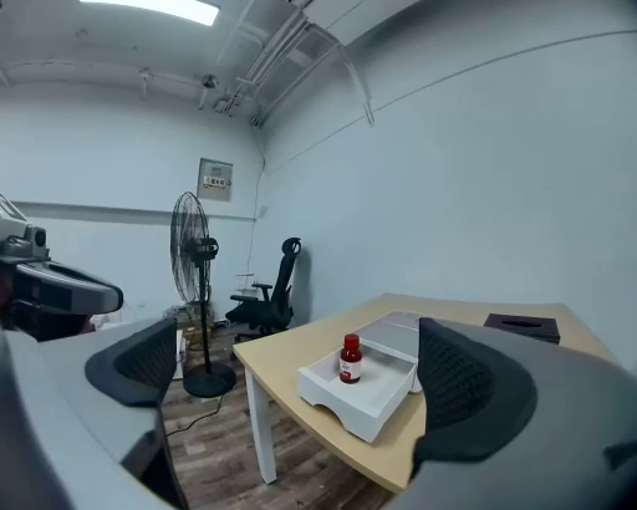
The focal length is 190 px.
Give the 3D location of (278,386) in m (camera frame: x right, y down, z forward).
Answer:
(-0.080, 0.288, 0.367)

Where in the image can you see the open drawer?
(362,396)

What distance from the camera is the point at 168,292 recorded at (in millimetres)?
1779

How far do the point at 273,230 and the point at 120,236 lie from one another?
1800mm

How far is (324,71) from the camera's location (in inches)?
57.96

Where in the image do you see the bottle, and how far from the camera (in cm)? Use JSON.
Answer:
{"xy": [352, 360], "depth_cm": 36.4}

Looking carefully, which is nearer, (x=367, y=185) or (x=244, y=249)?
(x=367, y=185)

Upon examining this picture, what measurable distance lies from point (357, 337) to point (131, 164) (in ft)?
8.40

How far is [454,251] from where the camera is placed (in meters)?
0.96

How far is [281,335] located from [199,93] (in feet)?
9.19

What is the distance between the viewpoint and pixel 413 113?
3.270 feet

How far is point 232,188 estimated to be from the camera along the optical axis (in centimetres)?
216.9

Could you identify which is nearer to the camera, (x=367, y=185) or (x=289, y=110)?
(x=367, y=185)

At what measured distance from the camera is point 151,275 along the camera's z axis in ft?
5.37

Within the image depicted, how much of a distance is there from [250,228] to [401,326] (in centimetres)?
229.0

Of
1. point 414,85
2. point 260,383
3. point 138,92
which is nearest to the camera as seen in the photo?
point 260,383

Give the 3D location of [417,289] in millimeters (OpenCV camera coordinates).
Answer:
(611, 219, 1123)

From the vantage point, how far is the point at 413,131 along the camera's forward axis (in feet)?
3.36

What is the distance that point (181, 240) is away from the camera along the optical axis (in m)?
1.07
